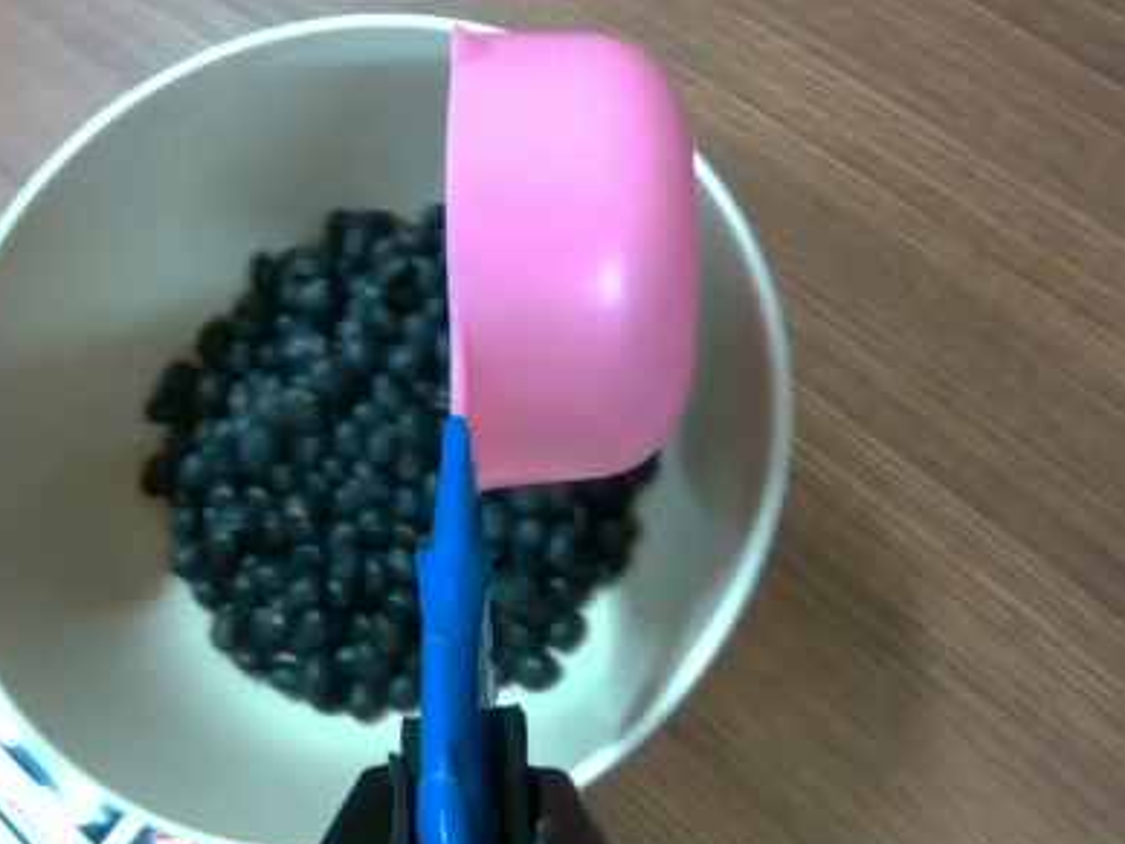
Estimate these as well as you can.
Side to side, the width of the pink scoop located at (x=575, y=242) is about 3.5 centimetres.
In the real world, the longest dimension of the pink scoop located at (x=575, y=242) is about 6.8 centimetres.
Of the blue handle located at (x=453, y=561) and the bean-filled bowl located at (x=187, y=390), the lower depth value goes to the blue handle.
